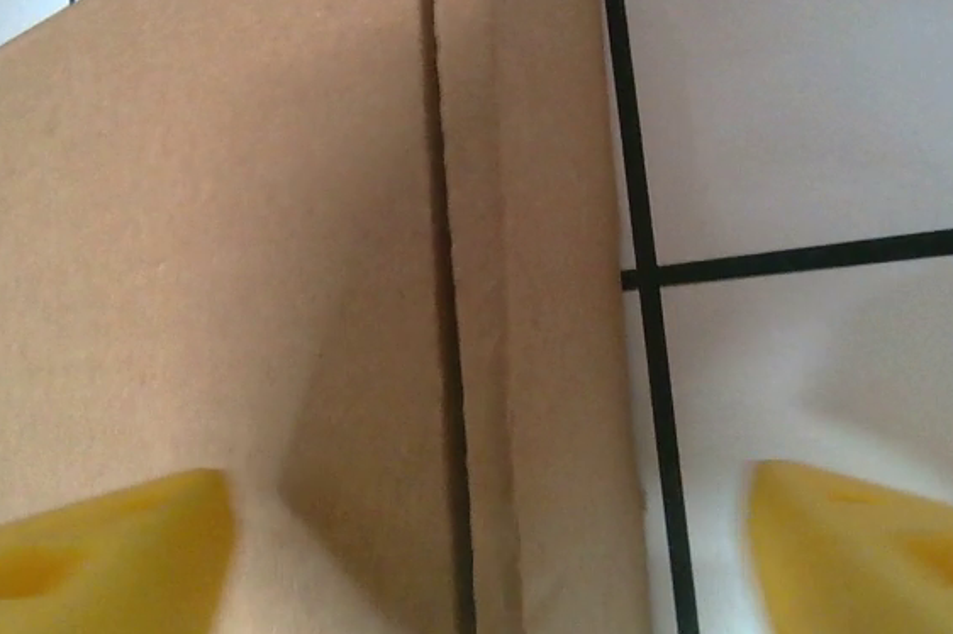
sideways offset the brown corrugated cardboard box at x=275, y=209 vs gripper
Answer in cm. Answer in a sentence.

I'd say 3.2 cm left.

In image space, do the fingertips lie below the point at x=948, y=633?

No.

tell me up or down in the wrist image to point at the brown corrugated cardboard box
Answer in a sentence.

Head up to aim at the brown corrugated cardboard box.

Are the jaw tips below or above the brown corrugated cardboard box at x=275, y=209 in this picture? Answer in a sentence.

In the picture, the jaw tips are below the brown corrugated cardboard box at x=275, y=209.

